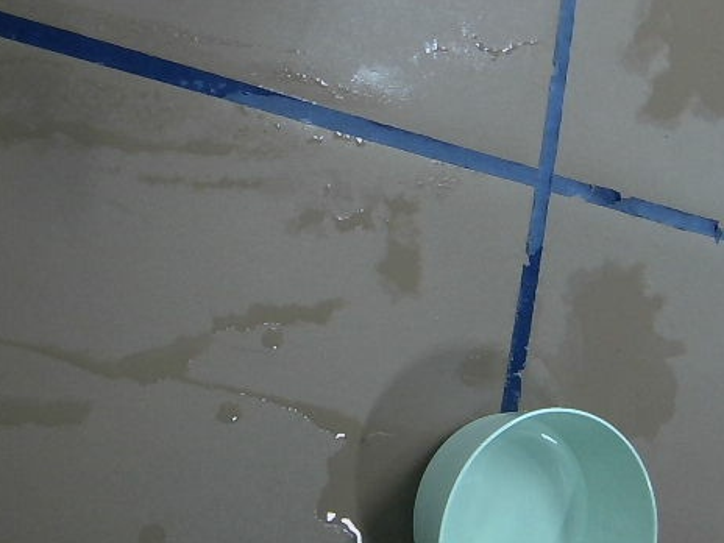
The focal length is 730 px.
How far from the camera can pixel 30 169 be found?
0.285 meters

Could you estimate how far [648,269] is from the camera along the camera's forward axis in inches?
16.42

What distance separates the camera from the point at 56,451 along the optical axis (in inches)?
11.47

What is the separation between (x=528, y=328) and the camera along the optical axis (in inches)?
15.14

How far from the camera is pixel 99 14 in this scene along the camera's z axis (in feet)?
0.967

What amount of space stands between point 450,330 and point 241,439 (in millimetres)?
116

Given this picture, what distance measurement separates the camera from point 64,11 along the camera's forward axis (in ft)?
0.949

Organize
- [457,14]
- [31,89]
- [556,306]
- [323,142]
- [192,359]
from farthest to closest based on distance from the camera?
[556,306] → [457,14] → [323,142] → [192,359] → [31,89]

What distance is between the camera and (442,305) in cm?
36.4

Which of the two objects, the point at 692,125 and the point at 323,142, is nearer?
the point at 323,142

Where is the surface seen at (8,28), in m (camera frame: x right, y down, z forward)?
(-0.143, -0.098, 0.281)

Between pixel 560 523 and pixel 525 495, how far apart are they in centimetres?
2.6

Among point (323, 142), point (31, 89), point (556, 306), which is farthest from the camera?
point (556, 306)

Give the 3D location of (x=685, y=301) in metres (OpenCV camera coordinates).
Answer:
(0.184, 0.017, 0.428)

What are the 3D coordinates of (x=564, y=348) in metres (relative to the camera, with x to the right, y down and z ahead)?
(0.106, 0.041, 0.394)

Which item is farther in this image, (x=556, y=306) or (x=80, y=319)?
(x=556, y=306)

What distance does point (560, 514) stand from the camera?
0.383 metres

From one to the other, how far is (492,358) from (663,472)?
13.1 centimetres

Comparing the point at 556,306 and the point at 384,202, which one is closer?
the point at 384,202

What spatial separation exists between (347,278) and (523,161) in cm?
11.7

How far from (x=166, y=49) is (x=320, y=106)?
0.245ft

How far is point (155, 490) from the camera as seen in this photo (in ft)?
1.010

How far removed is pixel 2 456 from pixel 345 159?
194 mm
